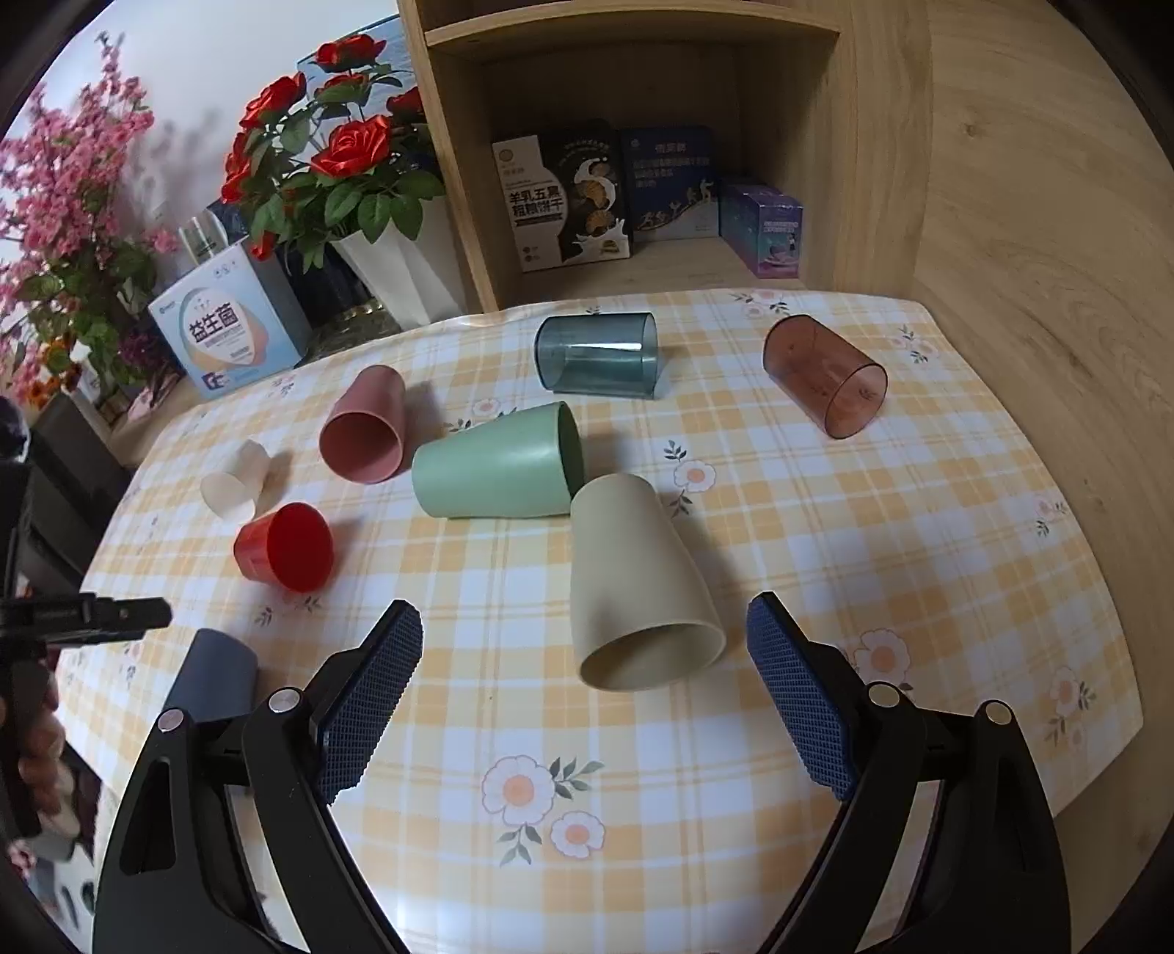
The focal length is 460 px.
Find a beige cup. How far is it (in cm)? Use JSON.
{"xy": [650, 604], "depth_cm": 18.2}
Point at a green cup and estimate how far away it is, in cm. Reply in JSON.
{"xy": [515, 465], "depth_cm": 26.2}
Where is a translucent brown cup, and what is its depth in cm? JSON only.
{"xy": [825, 372], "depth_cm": 28.5}
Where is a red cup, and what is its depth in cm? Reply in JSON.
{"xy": [287, 548], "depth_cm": 26.9}
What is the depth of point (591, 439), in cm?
34.7
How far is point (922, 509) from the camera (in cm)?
25.7
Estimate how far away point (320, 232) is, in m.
0.377
